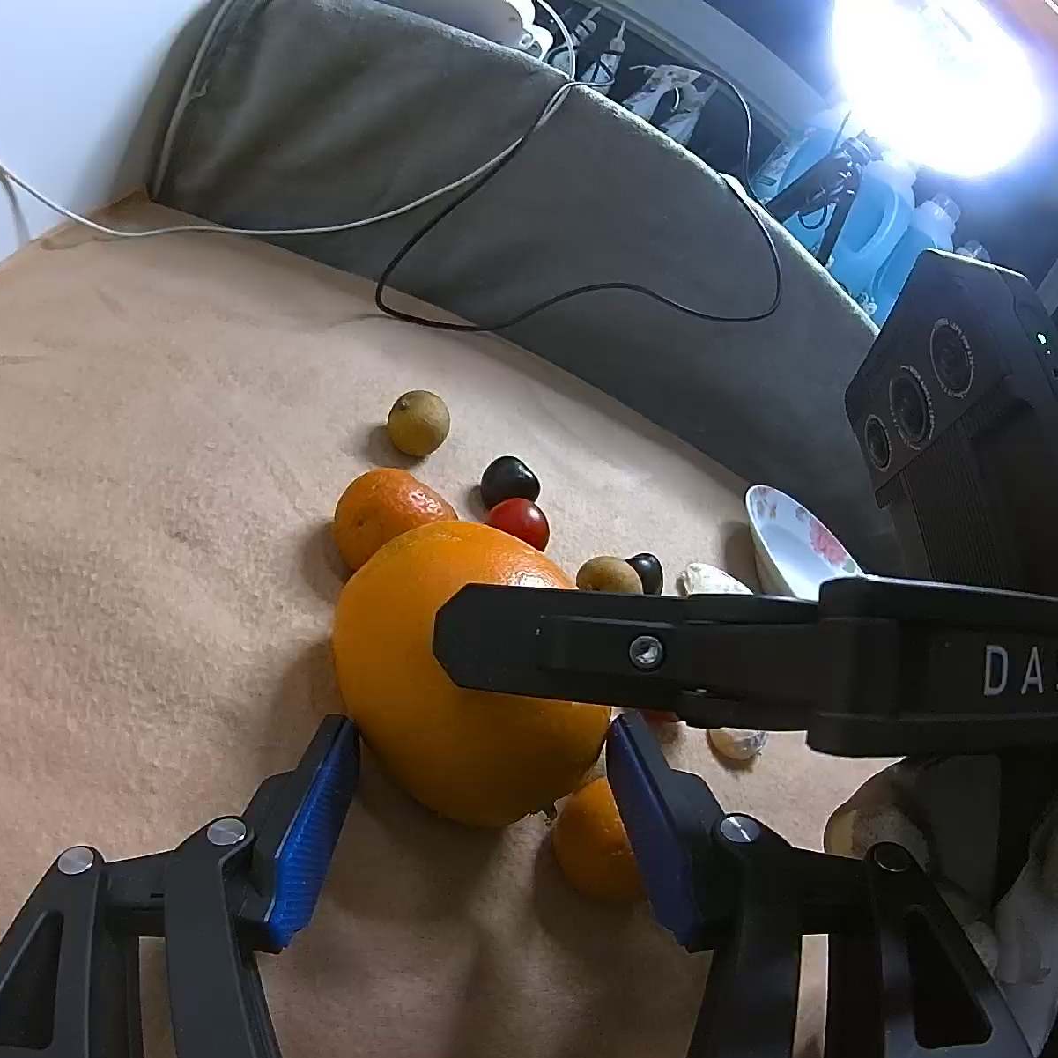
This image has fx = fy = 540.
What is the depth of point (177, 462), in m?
0.15
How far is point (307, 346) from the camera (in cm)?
23.2
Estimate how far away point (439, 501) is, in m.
0.17
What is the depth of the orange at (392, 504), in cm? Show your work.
Real span: about 3.2 cm
Edges: (333, 534), (428, 487)
Span in pixels = sqrt((428 - 333)^2 + (534 - 487)^2) = 106 px
Distance = focal length * real span / span in pixels = 540 * 3.2 / 106 = 16.3 cm
